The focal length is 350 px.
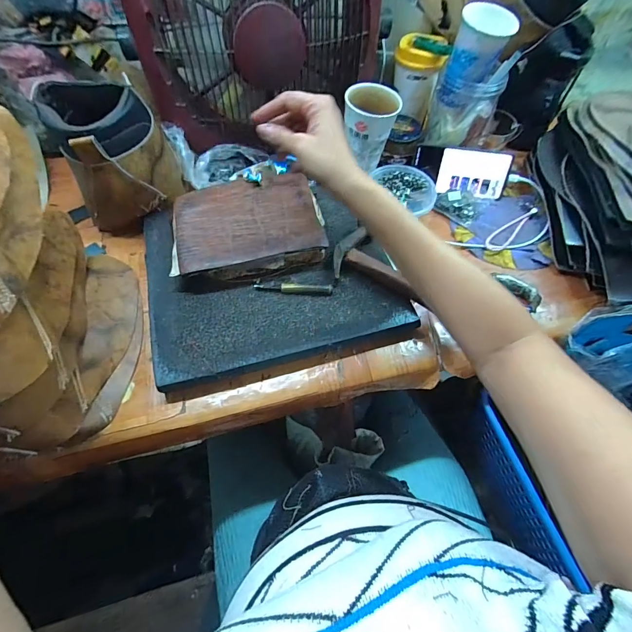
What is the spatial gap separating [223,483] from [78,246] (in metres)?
0.470

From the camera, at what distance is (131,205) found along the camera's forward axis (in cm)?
51.7

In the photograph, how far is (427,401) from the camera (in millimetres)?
741

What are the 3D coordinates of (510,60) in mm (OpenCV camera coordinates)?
(292, -385, 533)

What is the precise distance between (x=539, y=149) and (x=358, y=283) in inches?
16.89

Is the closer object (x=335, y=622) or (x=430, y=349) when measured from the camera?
(x=335, y=622)

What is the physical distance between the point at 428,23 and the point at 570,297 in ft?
1.705

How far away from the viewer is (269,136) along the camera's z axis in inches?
15.42

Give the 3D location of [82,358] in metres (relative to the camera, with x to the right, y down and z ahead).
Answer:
(-0.274, 0.050, 0.415)

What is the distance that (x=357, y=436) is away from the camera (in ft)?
2.090

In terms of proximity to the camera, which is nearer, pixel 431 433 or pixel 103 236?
pixel 103 236

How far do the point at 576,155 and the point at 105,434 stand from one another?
2.558 ft

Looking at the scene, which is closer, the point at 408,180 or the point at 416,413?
the point at 408,180

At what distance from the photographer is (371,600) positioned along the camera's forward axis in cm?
24.4

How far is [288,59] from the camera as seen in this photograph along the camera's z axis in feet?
1.626

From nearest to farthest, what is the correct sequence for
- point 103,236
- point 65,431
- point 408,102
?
point 65,431, point 103,236, point 408,102

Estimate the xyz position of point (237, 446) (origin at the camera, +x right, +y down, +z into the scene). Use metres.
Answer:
(-0.157, 0.262, 0.708)

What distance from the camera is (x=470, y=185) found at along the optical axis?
2.025 ft

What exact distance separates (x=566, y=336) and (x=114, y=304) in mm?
622

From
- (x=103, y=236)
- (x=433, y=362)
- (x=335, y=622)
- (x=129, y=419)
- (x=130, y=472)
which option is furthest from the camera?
(x=130, y=472)

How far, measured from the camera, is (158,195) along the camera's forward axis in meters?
0.534

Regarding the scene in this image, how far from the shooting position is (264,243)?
47.7 cm

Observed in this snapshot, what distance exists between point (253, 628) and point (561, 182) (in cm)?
69.5
